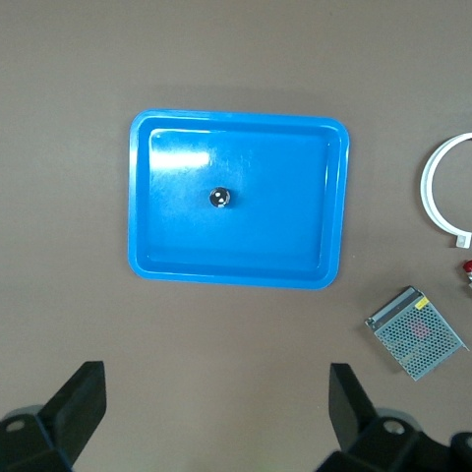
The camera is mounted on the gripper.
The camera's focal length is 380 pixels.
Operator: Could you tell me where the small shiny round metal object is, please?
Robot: In the blue tray
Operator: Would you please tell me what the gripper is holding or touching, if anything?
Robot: The gripper is not holding or touching any object.
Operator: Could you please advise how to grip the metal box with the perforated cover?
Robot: Firmly, by its opposite sides
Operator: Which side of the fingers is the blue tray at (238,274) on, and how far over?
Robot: 0.5 cm right
